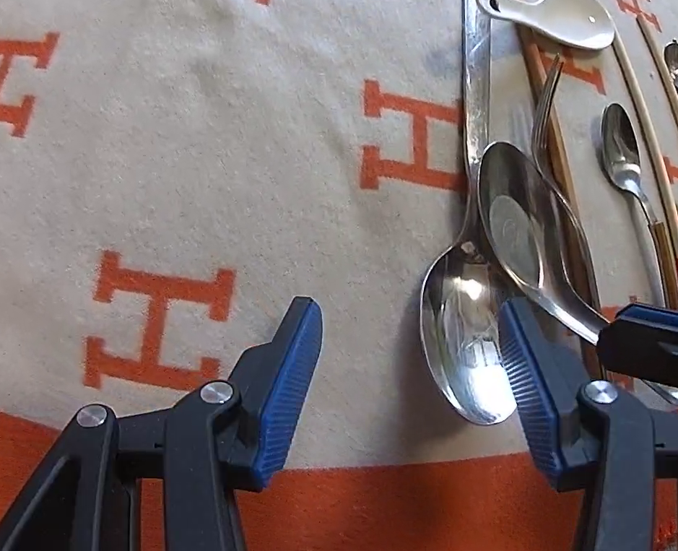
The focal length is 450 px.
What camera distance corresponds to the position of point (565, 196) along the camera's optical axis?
0.170 m

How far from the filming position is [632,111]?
19.1cm

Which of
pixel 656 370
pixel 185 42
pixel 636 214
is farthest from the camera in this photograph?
pixel 636 214

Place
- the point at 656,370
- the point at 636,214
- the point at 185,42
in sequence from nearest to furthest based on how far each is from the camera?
the point at 656,370 → the point at 185,42 → the point at 636,214

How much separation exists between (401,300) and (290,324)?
50 millimetres

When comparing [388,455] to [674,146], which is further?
[674,146]

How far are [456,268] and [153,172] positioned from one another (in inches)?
4.30

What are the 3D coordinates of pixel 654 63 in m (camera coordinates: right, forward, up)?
(0.199, 0.204, 0.127)

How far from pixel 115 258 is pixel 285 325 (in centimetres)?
6.4

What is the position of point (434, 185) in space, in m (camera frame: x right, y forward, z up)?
(0.035, 0.159, 0.033)

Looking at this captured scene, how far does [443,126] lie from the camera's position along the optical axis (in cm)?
16.3

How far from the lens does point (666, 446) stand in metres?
0.062

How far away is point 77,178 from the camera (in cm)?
13.2

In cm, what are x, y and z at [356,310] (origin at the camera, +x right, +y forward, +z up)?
(0.6, 14.8, -1.2)

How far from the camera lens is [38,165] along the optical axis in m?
0.128

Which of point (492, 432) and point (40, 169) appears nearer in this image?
point (40, 169)

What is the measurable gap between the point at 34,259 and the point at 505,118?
0.632 ft

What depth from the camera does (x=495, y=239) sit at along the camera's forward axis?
6.29 inches

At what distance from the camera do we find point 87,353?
5.02 inches

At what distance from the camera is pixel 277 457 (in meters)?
0.088

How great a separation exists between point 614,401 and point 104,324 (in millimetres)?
140

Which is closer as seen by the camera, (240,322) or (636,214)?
(240,322)

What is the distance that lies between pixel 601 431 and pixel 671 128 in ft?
0.754
